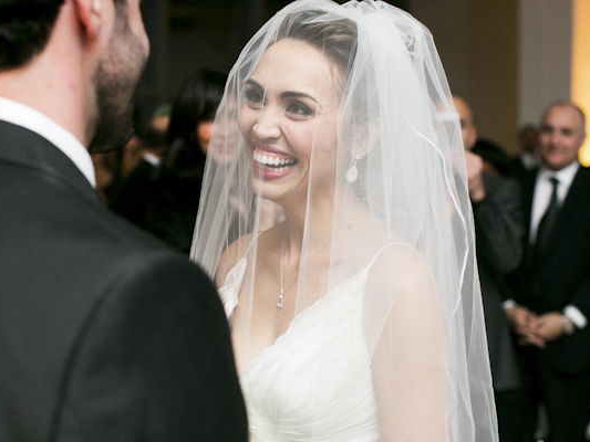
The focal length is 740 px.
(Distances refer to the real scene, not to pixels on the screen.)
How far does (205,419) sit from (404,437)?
2.95 feet

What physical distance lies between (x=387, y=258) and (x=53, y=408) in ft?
3.35

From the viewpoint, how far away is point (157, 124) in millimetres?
4386

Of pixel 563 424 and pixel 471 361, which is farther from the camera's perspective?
pixel 563 424

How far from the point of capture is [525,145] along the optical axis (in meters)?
6.40

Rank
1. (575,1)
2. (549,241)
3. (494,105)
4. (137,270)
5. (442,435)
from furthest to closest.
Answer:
(494,105)
(575,1)
(549,241)
(442,435)
(137,270)

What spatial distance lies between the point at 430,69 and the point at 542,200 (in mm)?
2158

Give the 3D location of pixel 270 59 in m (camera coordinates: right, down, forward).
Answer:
(-0.06, -0.37, 1.71)

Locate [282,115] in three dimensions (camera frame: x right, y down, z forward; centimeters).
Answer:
(-3, -24, 167)

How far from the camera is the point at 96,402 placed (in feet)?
2.14

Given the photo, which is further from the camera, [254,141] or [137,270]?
[254,141]

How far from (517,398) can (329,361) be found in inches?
70.6

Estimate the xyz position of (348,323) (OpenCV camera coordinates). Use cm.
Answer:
(11, 22, 160)

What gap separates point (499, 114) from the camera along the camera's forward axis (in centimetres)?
839

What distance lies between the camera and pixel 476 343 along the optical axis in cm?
167

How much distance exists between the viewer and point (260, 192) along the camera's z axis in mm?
1730

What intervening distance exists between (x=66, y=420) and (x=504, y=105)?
8.28 meters

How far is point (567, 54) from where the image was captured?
20.6 ft

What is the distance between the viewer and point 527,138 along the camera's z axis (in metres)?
6.33

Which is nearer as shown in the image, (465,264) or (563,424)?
(465,264)

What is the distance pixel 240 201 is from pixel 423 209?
1.65 feet

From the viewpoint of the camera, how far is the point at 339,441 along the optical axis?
1596 millimetres

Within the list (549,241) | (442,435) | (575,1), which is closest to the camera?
(442,435)
